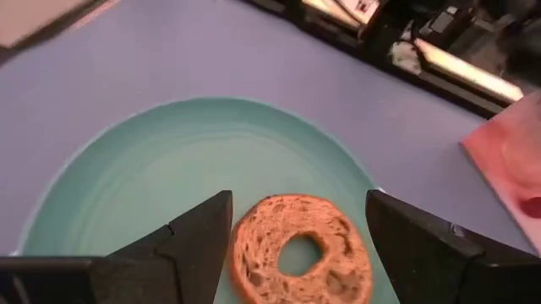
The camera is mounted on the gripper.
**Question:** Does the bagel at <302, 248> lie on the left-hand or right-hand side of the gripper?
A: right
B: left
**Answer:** A

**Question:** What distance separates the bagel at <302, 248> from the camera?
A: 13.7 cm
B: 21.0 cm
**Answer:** B

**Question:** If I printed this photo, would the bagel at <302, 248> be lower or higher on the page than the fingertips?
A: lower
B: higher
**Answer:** A

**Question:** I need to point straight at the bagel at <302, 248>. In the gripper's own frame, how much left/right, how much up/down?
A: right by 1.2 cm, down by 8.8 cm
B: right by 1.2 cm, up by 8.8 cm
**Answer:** A

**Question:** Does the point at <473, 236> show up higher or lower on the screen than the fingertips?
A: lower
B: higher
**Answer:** A

